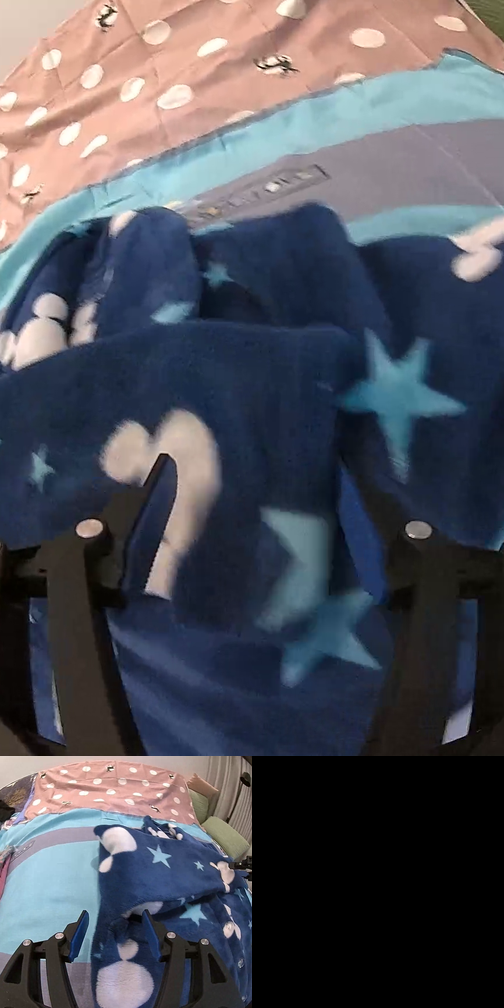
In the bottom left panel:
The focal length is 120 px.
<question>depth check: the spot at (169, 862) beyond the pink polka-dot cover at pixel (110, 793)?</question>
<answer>no</answer>
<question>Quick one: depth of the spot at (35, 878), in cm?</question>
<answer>18</answer>
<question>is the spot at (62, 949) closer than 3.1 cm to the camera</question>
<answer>no</answer>
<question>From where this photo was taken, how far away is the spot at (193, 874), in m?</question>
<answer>0.18</answer>
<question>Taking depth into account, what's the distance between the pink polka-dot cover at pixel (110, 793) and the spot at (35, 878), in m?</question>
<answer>0.80</answer>
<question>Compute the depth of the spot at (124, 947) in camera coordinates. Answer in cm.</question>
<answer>11</answer>
